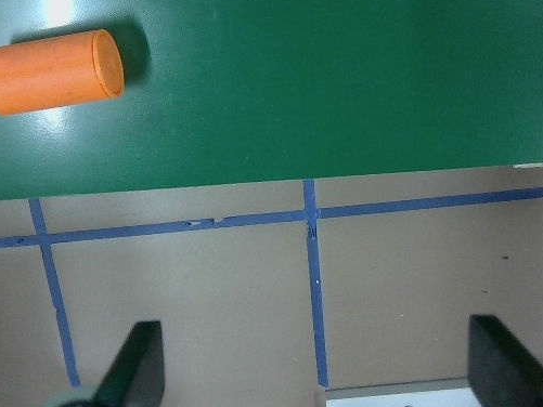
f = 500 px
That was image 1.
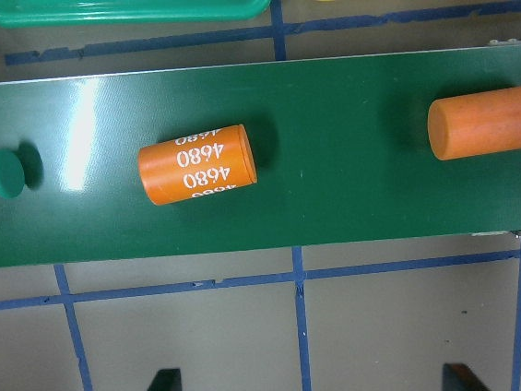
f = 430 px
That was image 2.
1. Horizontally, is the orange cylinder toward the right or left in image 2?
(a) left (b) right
(b) right
